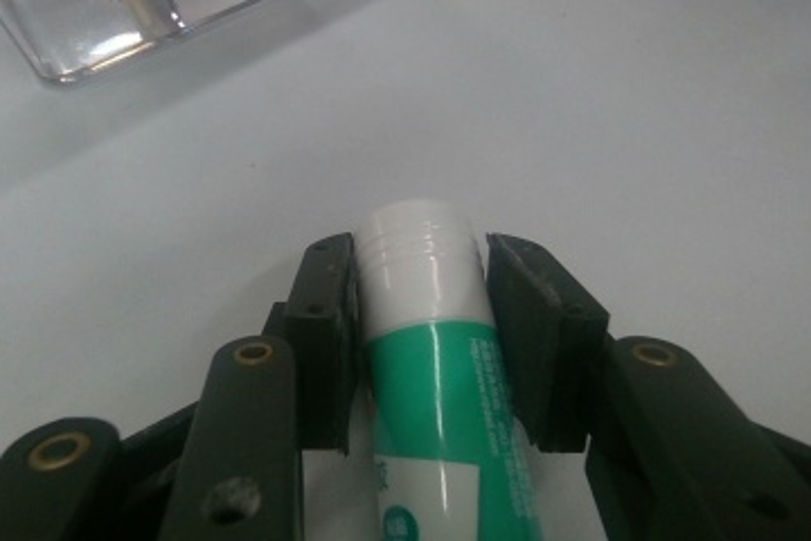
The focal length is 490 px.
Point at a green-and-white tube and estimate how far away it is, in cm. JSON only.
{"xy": [449, 458], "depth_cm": 7.1}
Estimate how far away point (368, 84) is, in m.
0.15
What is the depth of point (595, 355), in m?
0.07
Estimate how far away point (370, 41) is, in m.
0.16
